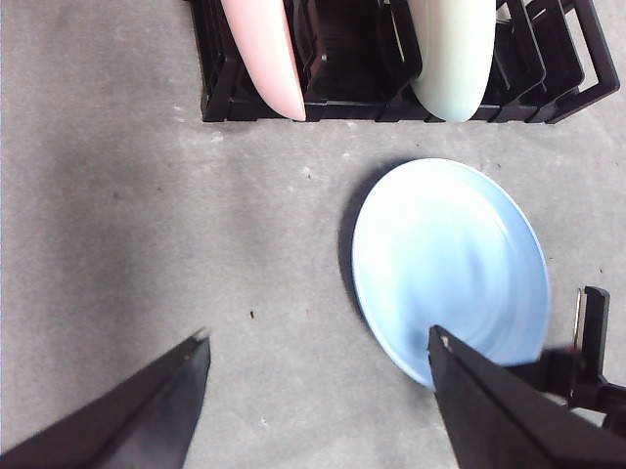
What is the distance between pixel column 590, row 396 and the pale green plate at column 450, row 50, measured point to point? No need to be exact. 26cm
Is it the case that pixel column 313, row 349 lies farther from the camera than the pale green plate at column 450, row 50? yep
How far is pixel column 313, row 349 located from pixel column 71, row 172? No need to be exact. 21cm
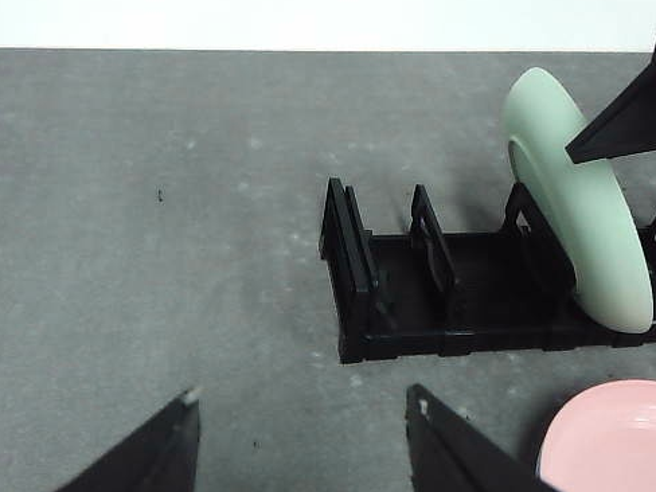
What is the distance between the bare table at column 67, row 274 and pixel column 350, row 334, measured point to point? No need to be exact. 23cm
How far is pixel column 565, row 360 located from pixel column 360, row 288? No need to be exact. 18cm
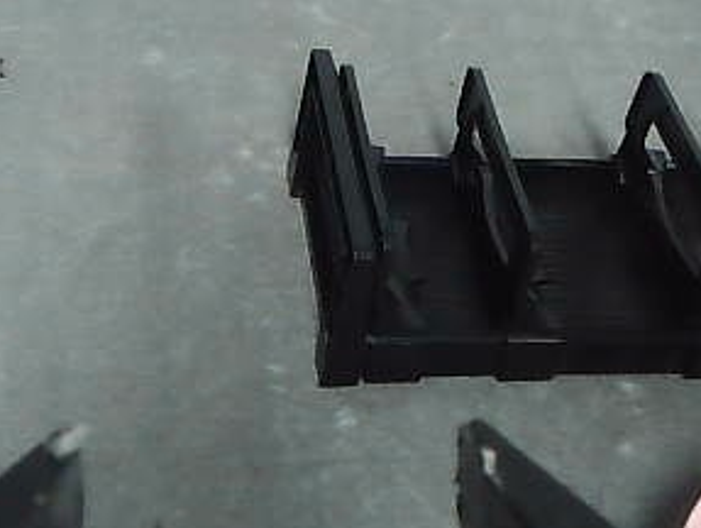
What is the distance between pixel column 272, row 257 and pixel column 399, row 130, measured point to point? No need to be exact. 11cm
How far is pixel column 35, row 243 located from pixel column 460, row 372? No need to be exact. 19cm
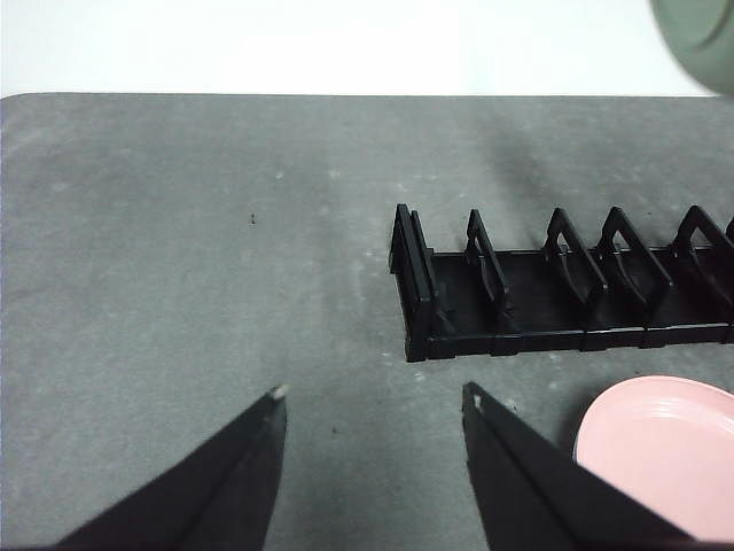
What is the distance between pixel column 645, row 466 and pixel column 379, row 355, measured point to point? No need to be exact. 22cm
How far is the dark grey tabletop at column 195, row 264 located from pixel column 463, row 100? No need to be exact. 48cm
